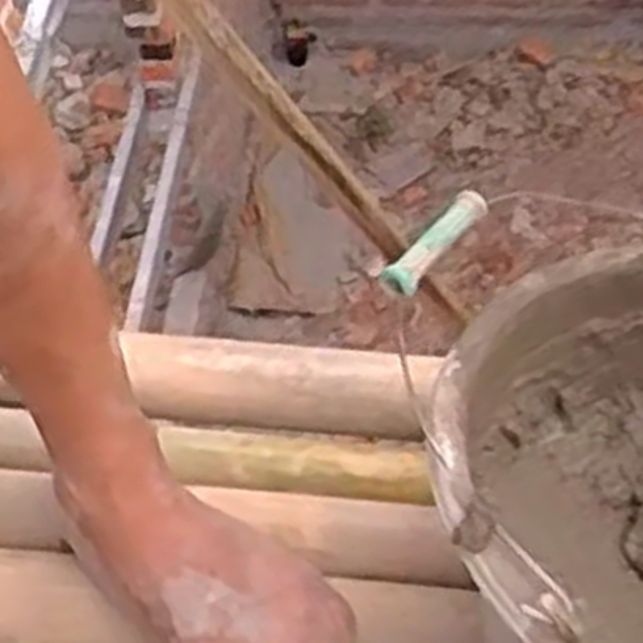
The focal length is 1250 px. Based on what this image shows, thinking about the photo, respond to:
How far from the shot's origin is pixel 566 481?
698 mm

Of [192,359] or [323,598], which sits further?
[192,359]

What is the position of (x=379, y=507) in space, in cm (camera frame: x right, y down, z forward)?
(3.7, 11.9, 81.3)

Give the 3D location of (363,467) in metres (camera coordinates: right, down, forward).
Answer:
(0.028, 0.097, 0.839)

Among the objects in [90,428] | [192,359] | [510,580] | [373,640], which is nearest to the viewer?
[510,580]

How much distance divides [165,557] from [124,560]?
0.024 metres

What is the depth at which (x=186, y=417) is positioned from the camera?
882 millimetres

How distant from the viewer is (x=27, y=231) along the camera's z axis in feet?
1.901

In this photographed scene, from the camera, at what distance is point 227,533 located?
0.730 meters

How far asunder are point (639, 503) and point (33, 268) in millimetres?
351

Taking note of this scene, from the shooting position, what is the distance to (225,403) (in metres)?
0.879

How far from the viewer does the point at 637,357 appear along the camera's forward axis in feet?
2.348

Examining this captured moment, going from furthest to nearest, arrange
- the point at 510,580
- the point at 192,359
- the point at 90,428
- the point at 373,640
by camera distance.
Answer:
the point at 192,359
the point at 373,640
the point at 90,428
the point at 510,580

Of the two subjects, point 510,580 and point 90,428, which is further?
point 90,428

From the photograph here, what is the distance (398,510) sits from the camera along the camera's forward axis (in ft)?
2.654

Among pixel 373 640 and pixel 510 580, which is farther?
pixel 373 640

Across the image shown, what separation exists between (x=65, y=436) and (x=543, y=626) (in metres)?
0.284

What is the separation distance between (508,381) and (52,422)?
24.6 centimetres

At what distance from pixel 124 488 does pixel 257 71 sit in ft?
6.692

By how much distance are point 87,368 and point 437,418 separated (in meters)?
0.183

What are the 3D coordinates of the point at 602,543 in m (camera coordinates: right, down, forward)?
(0.152, 0.119, 0.683)

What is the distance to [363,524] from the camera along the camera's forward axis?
31.85 inches

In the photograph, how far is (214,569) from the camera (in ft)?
2.315
